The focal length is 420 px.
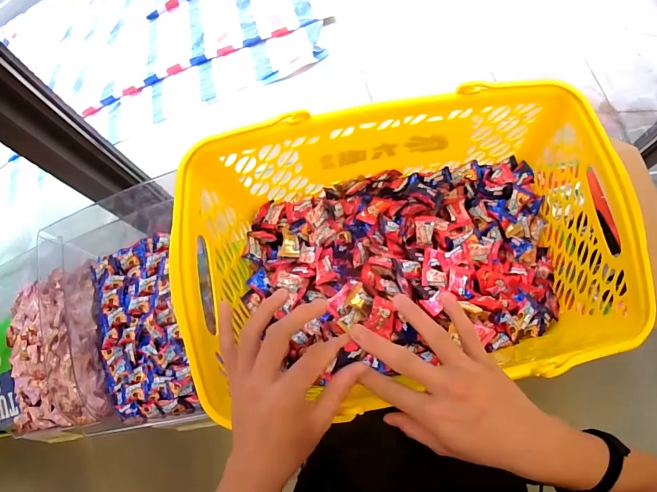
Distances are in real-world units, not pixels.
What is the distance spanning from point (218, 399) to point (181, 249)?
15.4cm

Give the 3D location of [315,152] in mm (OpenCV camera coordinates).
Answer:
(-16, -110, 480)

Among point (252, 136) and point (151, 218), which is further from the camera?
point (151, 218)

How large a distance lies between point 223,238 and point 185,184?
9.0cm

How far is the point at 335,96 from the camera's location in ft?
6.10

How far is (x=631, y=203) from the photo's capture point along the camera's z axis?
349mm

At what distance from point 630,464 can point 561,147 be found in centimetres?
37.4

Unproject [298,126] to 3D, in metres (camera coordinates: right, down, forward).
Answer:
(-0.034, -0.128, 0.431)

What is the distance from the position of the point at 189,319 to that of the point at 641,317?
458 millimetres

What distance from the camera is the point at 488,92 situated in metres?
0.41

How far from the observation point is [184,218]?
422mm

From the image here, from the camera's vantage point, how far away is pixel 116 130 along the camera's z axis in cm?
213.2

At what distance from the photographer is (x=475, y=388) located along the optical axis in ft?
0.94

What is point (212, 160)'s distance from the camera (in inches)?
17.91

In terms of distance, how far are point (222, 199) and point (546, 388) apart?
1970mm

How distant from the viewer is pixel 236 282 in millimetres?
509

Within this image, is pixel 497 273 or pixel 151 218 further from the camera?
pixel 151 218

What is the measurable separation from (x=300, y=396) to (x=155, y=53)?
251.6 centimetres

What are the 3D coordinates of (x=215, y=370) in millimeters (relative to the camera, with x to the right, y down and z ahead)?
(-112, 116, 379)

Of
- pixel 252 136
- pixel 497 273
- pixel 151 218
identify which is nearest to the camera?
pixel 252 136

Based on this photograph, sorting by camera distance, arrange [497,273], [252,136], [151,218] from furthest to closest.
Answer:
[151,218], [497,273], [252,136]

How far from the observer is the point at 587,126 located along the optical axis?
0.39 metres
